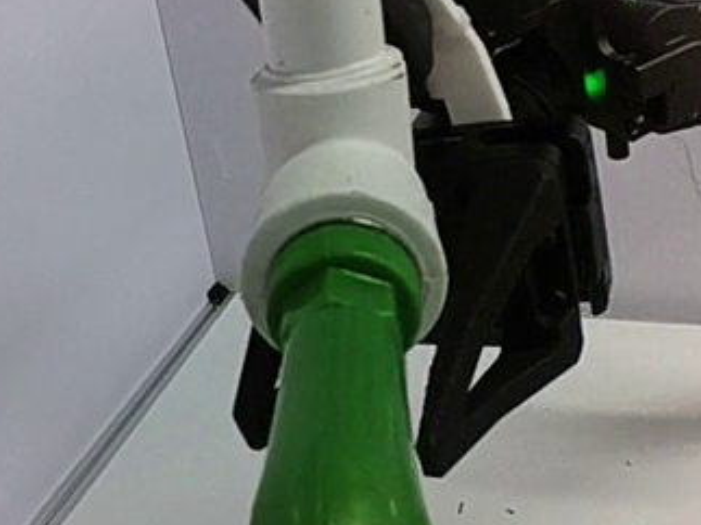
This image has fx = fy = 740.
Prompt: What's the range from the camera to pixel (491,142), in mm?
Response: I'd estimate 210 mm.

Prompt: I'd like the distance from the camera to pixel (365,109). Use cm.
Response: 14.4 cm or so.

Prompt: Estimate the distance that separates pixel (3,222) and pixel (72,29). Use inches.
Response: It comes to 8.8 in.

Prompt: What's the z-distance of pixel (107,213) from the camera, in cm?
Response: The camera is 79.2 cm from pixel (107,213).

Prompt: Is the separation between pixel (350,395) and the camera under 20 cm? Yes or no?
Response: yes

